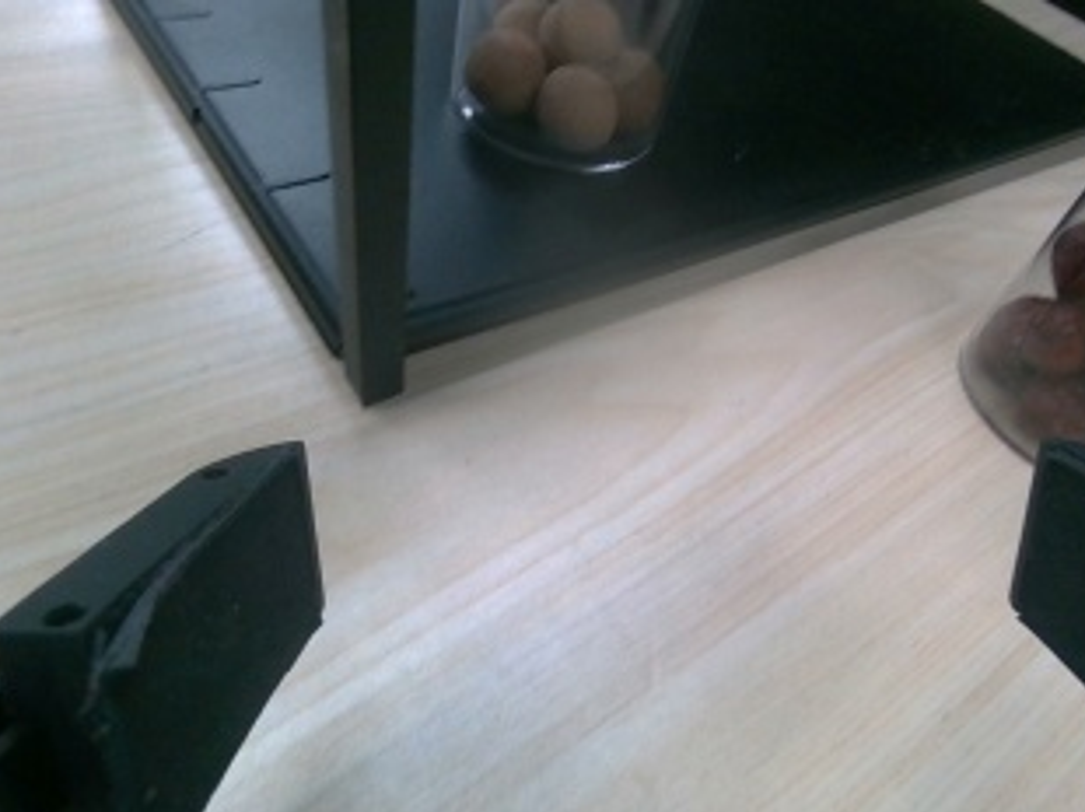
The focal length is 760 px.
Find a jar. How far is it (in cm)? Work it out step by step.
Position in the image: (568, 61)
Edges: (456, 85), (670, 85)
Span in pixels = 670 - 456 = 214 px
Physical span ≈ 6.1 cm
Distance from the camera = focal length × physical span / span in pixels = 760 × 6.1 / 214 = 21.7 cm
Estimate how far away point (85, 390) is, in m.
0.155
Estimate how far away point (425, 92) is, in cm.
22.9
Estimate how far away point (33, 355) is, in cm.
15.7
